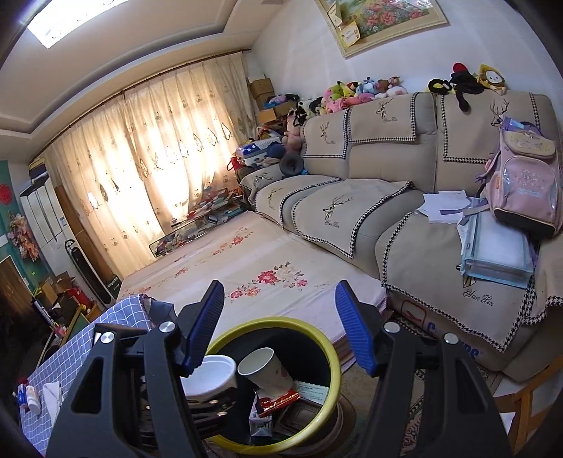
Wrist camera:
Which has the lower depth value, the spot at (134, 316) or the spot at (271, 116)? -> spot at (134, 316)
Say the depth of the spot at (265, 54). I need it in mm. Just the number. -> 2140
Is it the case that the spot at (425, 308) lies farther from the camera than the spot at (409, 116)? Return a boolean. -> false
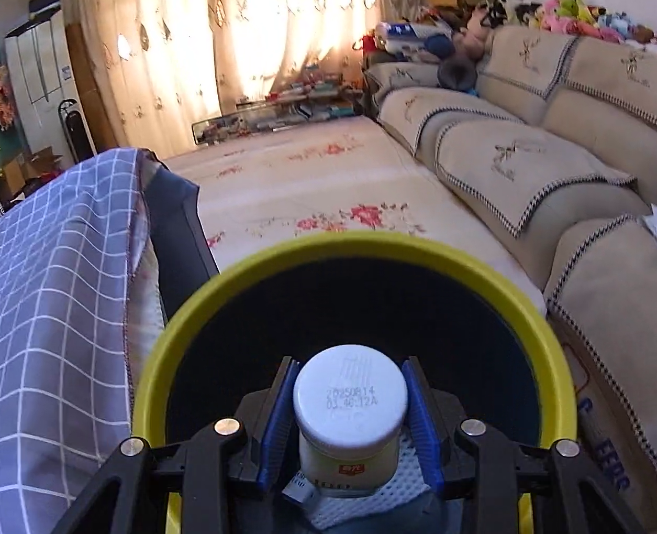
Which has the lower depth value, the spot at (482, 194) or the spot at (454, 307)? -> spot at (454, 307)
Say the depth of the spot at (309, 248). I need it in mm. Just the number. -> 224
Is it the case that the spot at (236, 237) lies farther from the camera than the spot at (513, 403)? Return a boolean. -> true
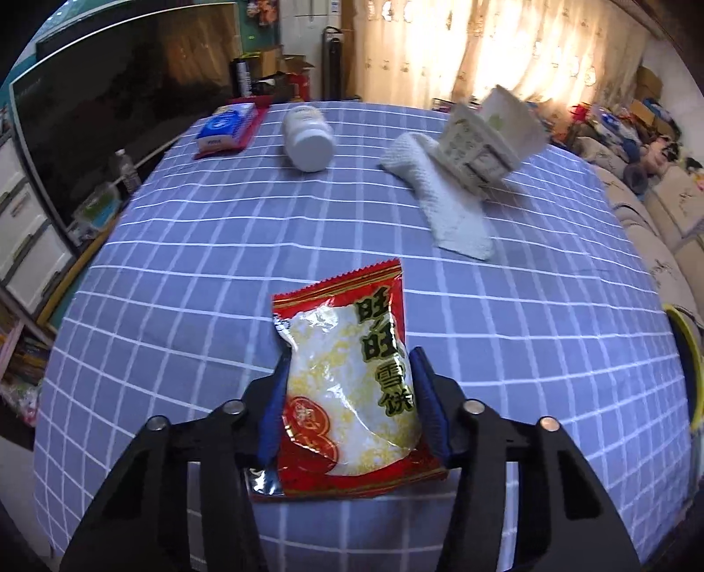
Which has the lower depth value, the spot at (441, 233) or the spot at (249, 423)? -> spot at (249, 423)
Say the depth of the spot at (218, 134). I need it in mm. Just the number. -> 243
Is it the case that the spot at (211, 330) lies farther from the camera than the spot at (318, 57)? Return a boolean. -> false
